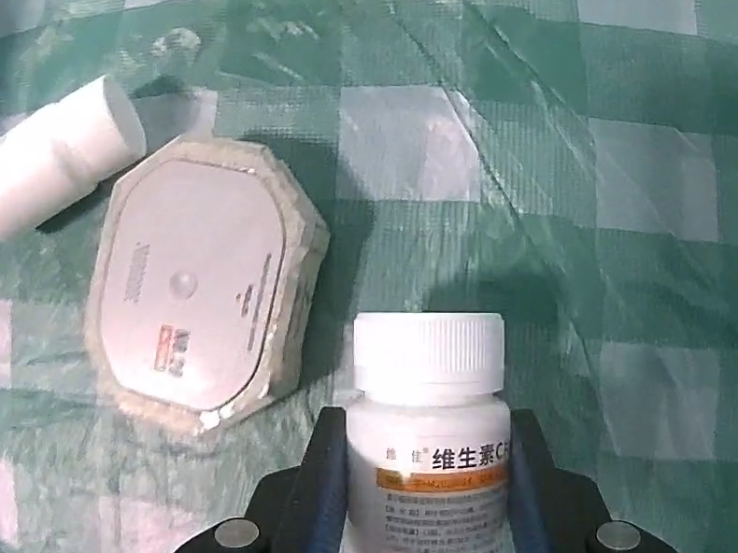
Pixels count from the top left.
> Along the viewing direction, how far away is the white pill bottle? Use inches.
From the viewpoint of this photo, the white pill bottle is 4 in away.
> What distance separates the white round lid at (410, 358) from the camera? Use inches.
The estimated depth of the white round lid at (410, 358) from the camera is 4 in.
> From the image, estimate how long the white round lid at (410, 358) really is. Use inches.
The object referred to as the white round lid at (410, 358) is roughly 1 in long.
